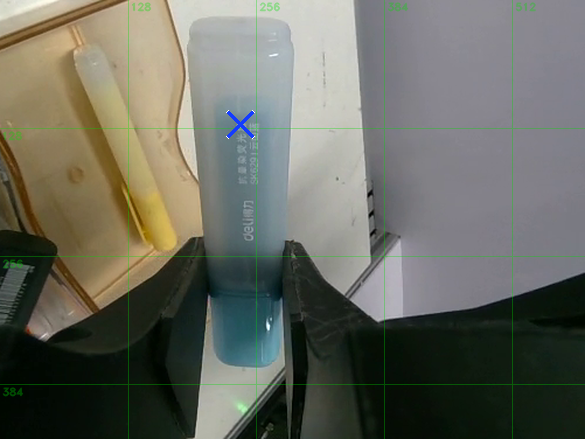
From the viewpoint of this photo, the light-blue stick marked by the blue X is 0.110 m away.
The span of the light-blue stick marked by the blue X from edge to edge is 0.023 m.
